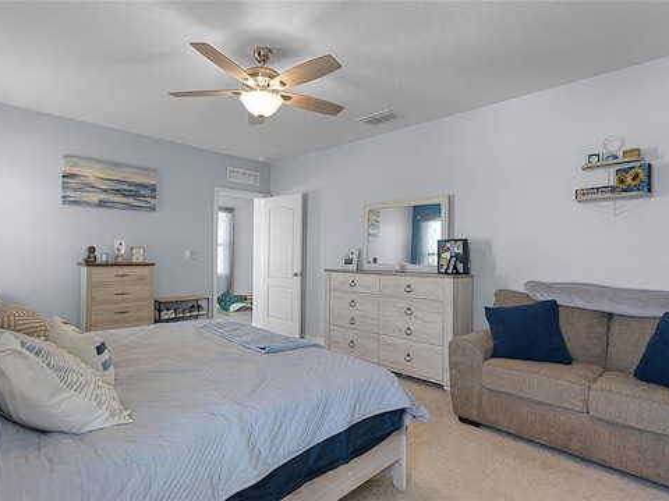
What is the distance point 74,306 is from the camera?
3869 millimetres

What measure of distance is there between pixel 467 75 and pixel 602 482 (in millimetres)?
2780

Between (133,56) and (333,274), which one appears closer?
(133,56)

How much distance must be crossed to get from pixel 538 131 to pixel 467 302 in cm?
161

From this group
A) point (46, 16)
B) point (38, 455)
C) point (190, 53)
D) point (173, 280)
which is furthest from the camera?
point (173, 280)

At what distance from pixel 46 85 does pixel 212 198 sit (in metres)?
2.28

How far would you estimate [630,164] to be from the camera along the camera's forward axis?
299 centimetres

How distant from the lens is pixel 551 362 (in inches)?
107

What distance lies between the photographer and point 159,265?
4541mm

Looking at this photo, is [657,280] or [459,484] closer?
[459,484]

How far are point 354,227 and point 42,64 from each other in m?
3.38

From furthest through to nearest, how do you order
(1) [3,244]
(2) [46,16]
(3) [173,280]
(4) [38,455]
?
(3) [173,280] > (1) [3,244] > (2) [46,16] > (4) [38,455]

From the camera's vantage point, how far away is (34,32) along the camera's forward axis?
2259 millimetres

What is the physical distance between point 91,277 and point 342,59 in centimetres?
311

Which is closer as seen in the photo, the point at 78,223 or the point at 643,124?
the point at 643,124

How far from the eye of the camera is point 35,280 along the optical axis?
3.62 meters

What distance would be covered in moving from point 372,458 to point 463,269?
2227 millimetres

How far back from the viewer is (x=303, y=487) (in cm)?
156

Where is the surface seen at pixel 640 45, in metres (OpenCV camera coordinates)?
(1.99, -1.35, 2.69)

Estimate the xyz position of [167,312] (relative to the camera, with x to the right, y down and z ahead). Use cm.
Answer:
(-200, 74, 440)

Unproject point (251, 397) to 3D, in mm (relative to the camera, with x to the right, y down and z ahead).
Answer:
(-329, 575, 1470)

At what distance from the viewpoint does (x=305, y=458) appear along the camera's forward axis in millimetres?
1525

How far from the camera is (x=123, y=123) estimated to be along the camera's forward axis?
13.0 ft
